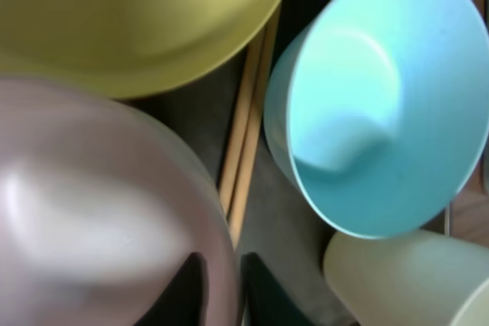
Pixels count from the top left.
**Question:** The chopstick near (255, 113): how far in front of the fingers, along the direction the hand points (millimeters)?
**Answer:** 83 millimeters

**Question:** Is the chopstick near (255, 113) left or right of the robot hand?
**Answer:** Right

